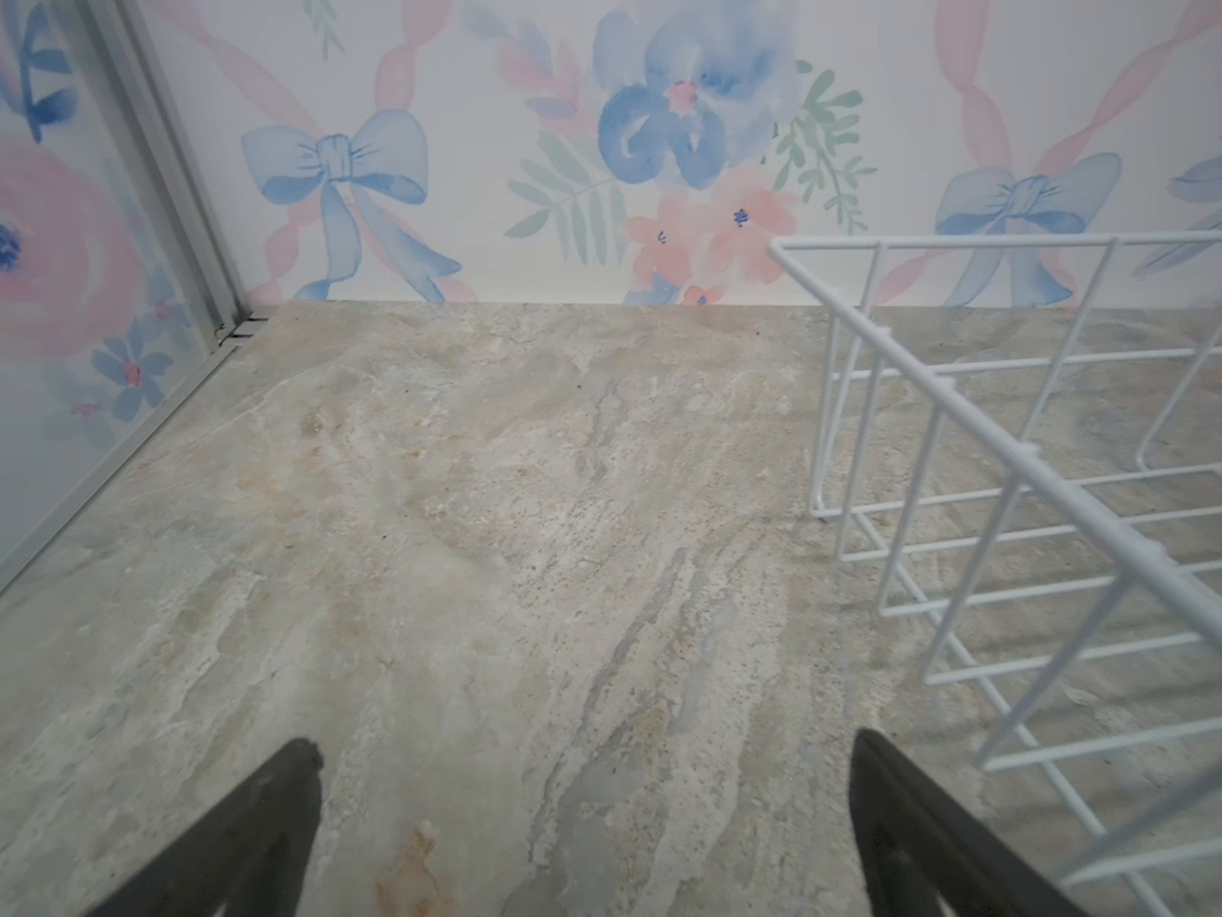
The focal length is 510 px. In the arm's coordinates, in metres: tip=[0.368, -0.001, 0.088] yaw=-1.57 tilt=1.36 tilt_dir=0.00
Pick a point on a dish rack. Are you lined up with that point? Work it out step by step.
Dish rack: pixel (1168, 587)
Spot straight below the gripper: (569, 904)
Offset right in the image ≈ 0.096 m
Offset up in the image ≈ 0.011 m
Image right, in the arm's axes = (cos(yaw), sin(yaw)) = (cos(-1.57), sin(-1.57)) = (0.001, -1.000)
Image up, in the arm's axes = (-sin(yaw), cos(yaw)) = (1.000, 0.001)
Move = offset right · image right + offset up · image up = 0.096 · (0.001, -1.000) + 0.011 · (1.000, 0.001) = (0.011, -0.096) m
Target = tip + move = (0.368, -0.001) + (0.011, -0.096) = (0.379, -0.097) m
Distance to move = √(0.011² + (-0.096)²) = 0.097 m
Lined up (within 0.02 m)? 0.097 ≥ 0.02, so no
